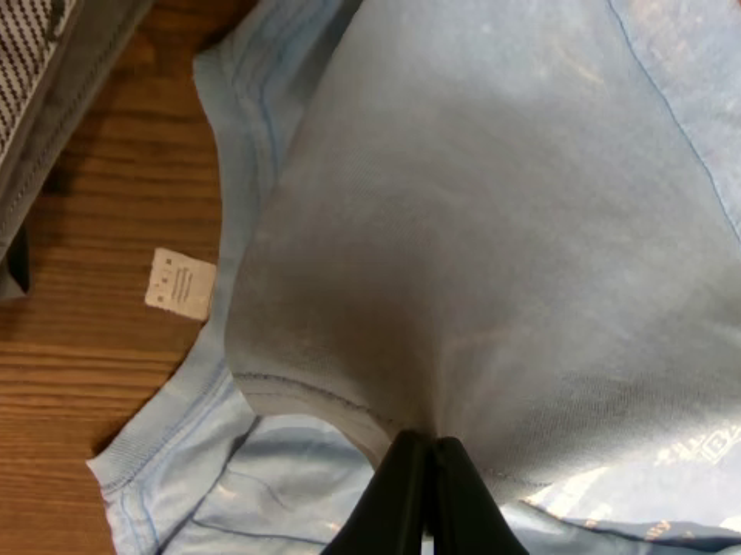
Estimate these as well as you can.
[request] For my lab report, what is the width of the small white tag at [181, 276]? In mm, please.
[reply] 24
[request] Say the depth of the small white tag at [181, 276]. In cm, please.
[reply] 19.5
